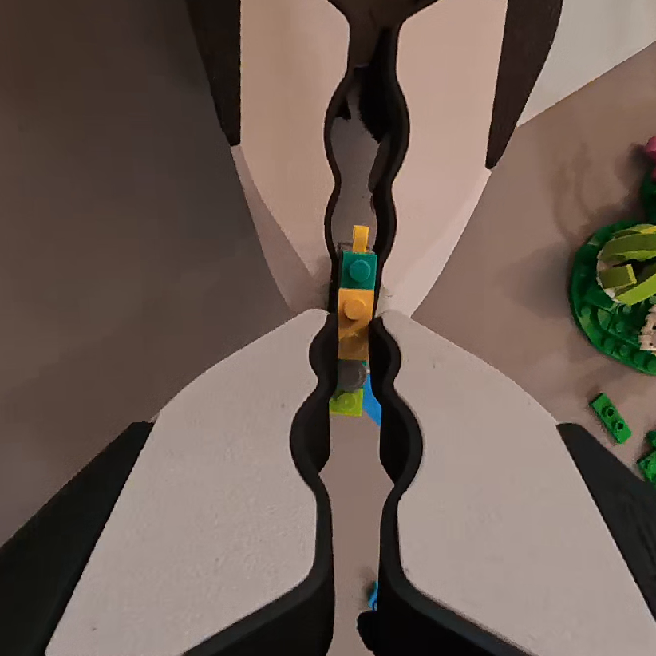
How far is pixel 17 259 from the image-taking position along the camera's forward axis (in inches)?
9.72

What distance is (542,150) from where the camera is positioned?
11.17 inches

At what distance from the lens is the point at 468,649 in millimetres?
64

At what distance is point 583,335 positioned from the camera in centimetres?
28.5

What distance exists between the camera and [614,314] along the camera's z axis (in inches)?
11.04

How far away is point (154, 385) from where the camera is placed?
9.97 inches

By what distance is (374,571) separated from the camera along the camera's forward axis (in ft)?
0.87
